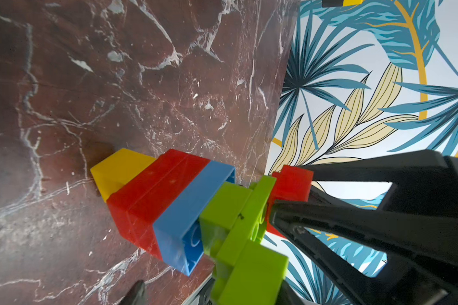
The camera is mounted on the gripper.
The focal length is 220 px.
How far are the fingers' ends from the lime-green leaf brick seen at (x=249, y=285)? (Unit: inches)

0.7

